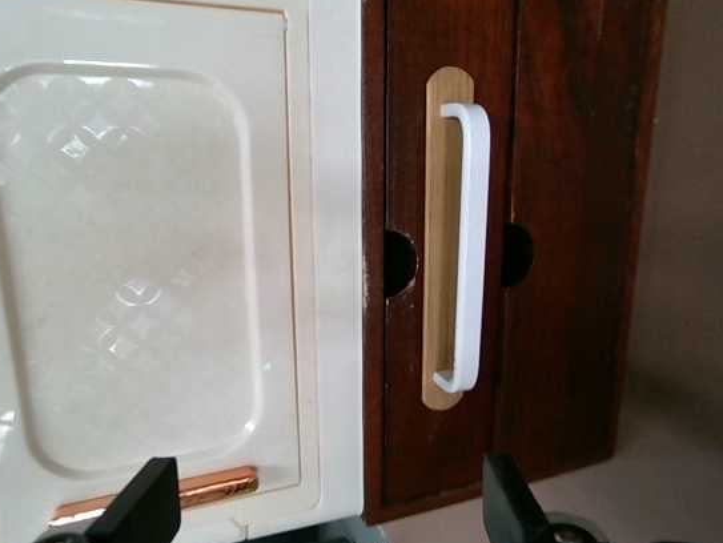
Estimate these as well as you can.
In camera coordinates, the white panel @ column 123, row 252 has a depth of 25.3 cm.
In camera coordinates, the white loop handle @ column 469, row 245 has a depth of 27.5 cm.
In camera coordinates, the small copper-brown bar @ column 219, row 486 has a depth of 29.3 cm.
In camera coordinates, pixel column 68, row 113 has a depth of 23.2 cm.
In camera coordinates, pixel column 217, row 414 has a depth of 29.0 cm.
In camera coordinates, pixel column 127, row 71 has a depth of 23.5 cm.
